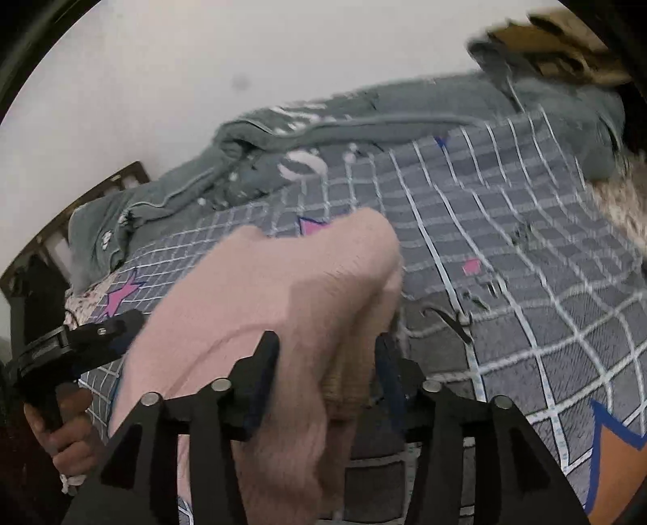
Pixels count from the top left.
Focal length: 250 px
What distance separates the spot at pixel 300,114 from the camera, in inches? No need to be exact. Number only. 20
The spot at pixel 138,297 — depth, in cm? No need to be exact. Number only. 37
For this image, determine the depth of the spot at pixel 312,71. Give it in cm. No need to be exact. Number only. 61
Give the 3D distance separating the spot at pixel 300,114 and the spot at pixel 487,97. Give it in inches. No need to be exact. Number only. 17
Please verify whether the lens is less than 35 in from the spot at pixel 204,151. Yes.
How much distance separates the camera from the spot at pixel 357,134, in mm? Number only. 401
